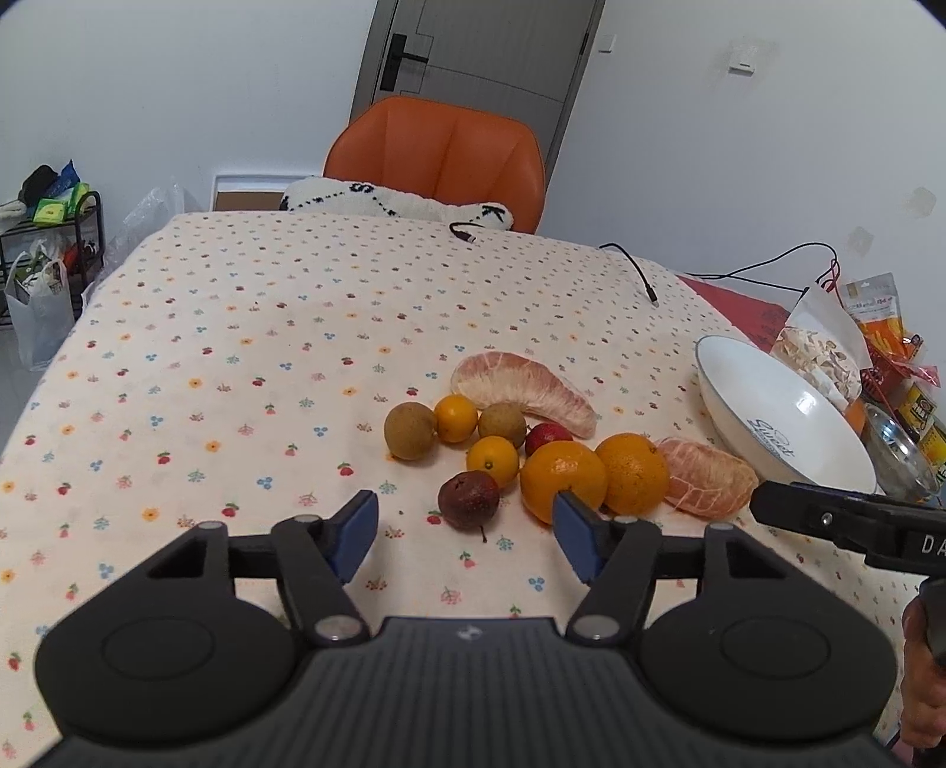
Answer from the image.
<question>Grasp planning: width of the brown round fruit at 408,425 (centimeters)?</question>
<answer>Probably around 2.3 centimeters.</answer>
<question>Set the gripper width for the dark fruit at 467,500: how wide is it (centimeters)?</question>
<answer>Something like 2.5 centimeters.</answer>
